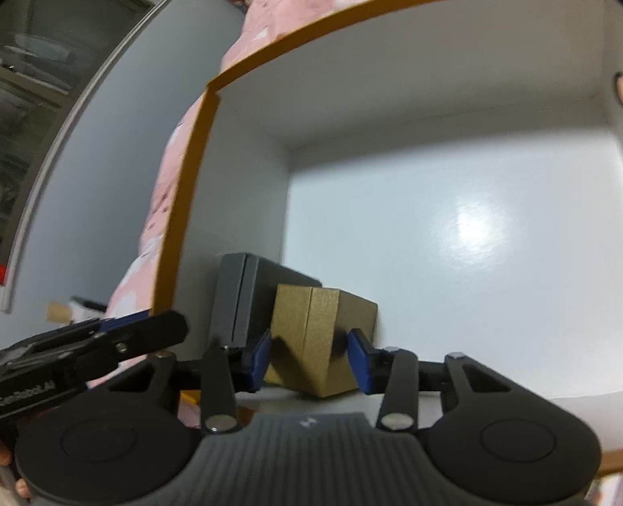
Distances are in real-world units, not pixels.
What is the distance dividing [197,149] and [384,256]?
15.6cm

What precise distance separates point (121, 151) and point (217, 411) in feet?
4.818

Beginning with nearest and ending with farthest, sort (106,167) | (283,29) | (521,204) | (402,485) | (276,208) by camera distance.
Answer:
(402,485), (521,204), (276,208), (283,29), (106,167)

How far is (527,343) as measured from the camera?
0.143 metres

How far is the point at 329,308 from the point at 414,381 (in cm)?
7.2

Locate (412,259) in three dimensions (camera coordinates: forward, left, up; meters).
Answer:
(0.202, -0.070, -0.004)

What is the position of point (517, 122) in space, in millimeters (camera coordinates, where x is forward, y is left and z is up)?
(173, -156, 100)

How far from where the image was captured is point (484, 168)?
18.5cm

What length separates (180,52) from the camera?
4.222 feet

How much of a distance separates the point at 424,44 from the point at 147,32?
5.683ft

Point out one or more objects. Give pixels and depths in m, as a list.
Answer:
- dark grey case [243, 299]: 0.175 m

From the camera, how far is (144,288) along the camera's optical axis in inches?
10.50

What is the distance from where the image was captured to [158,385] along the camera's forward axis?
2.61 inches

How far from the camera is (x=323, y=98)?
0.207m

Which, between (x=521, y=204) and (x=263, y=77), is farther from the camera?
(x=263, y=77)

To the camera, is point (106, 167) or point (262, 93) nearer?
point (262, 93)

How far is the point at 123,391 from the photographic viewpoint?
65mm

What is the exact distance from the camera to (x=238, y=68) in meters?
0.180
